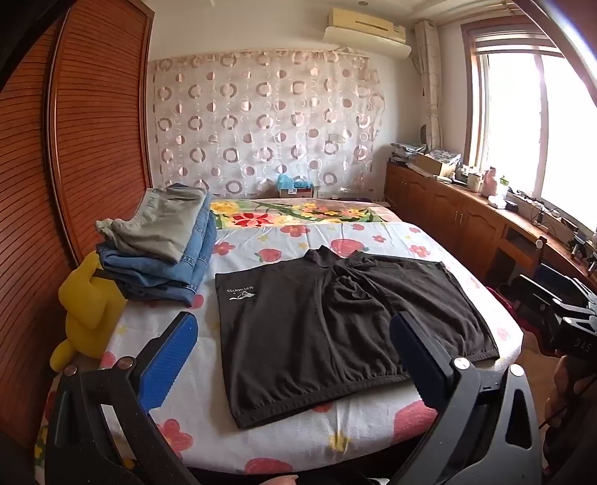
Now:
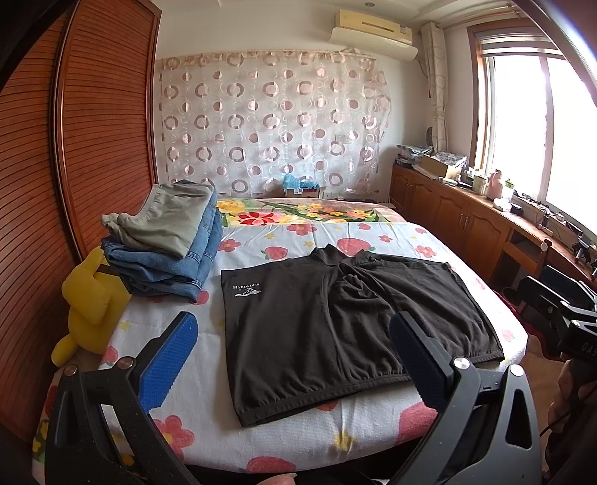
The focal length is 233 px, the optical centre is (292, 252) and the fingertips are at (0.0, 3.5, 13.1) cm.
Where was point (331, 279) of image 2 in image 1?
[325, 281]
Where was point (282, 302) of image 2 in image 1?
[276, 305]
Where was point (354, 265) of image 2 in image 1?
[347, 267]
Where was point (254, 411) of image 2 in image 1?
[250, 413]
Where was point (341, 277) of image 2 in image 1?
[334, 278]
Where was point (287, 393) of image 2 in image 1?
[282, 395]
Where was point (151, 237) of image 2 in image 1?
[145, 242]
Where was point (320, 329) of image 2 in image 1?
[314, 331]
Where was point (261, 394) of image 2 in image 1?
[256, 396]
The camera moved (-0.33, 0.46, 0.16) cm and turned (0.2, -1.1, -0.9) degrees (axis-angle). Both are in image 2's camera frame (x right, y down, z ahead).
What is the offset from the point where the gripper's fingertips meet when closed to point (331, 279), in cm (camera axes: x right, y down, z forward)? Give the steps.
In image 1: (325, 281)
Lens distortion: small
With the camera's turn undone = (325, 281) rotated by (-0.2, 1.1, 0.9) degrees = (329, 282)
Shift in y = 282 - 279 = 3 px, too small to triangulate
Depth by eye ≈ 34.4 cm
Right of the camera = (x - centre x) × depth / focal length = (331 - 292) × 34.4 / 233 = 5.8 cm
Down from the camera = (y - centre y) × depth / focal length = (279 - 252) × 34.4 / 233 = 4.0 cm
From the fingertips = (right, down, depth) - fingertips = (5.8, 4.0, 34.4) - (0.0, 3.5, 13.1) = (5.8, 0.5, 21.3) cm
Would closing now pinch that exact spot? no
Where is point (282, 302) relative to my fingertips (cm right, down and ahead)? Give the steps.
In image 1: (276, 305)
Lens distortion: small
With the camera's turn undone = (276, 305) rotated by (-0.2, 1.1, 0.9) degrees = (280, 306)
Shift in y = 306 - 302 = 4 px, too small to triangulate
Depth by eye ≈ 30.9 cm
Right of the camera = (x - centre x) × depth / focal length = (282 - 292) × 30.9 / 233 = -1.3 cm
Down from the camera = (y - centre y) × depth / focal length = (302 - 252) × 30.9 / 233 = 6.6 cm
From the fingertips = (right, down, depth) - fingertips = (-1.3, 6.6, 30.9) - (0.0, 3.5, 13.1) = (-1.3, 3.1, 17.8) cm
Would closing now pinch that exact spot? no
